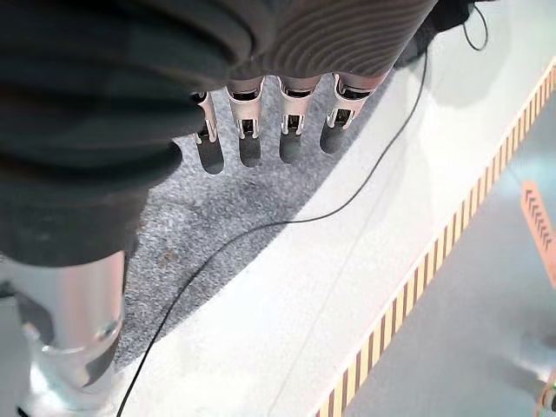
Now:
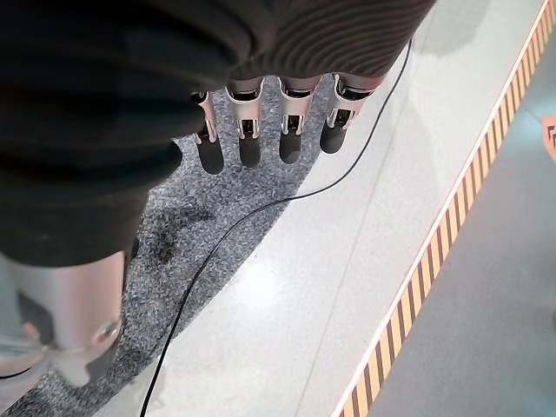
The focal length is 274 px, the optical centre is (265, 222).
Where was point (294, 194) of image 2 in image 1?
[293, 218]
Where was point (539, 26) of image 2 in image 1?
[534, 97]
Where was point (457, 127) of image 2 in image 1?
[447, 178]
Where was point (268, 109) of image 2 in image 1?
hidden
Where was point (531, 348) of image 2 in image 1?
[482, 393]
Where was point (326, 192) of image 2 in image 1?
[322, 220]
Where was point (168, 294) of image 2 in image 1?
[158, 298]
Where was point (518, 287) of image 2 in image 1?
[479, 334]
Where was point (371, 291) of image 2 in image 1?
[348, 320]
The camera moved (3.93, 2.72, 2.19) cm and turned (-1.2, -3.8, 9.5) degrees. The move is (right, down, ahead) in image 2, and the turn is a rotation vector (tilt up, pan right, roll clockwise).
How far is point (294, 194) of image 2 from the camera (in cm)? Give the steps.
In image 1: (293, 218)
Lens distortion: small
Corrected for the turn = (293, 218) rotated by (1.2, 3.8, -9.5) degrees = (310, 206)
Parallax in x = 310 - 294 = 16 px
Pixels from centre = 310 - 265 = 45 px
Depth = (focal length * move right - pixels from centre * move ahead) / parallax = (274 * 3.93 - 45 * 2.19) / 16 = (1076.82 - 98.55) / 16 = 978.27 / 16 = 61.1 cm
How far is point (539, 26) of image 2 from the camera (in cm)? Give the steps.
In image 1: (534, 97)
Lens distortion: too large to triangulate
Depth by eye ~ 102.0 cm
